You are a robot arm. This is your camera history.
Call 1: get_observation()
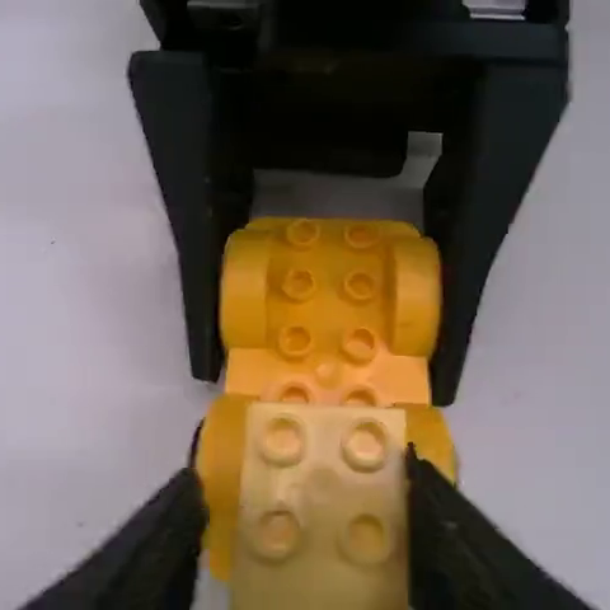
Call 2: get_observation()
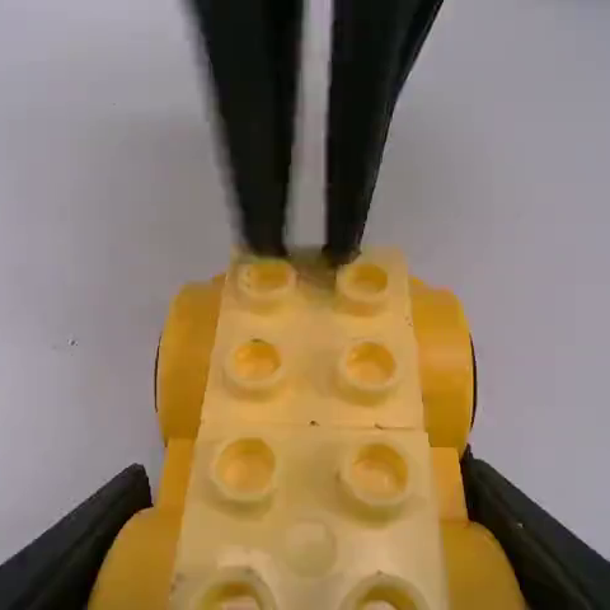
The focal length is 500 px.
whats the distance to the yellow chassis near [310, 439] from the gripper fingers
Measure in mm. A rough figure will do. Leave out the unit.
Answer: 35
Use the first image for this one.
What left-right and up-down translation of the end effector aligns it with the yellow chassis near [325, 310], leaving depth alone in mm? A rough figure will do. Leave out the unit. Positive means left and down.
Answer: (-6, -17)
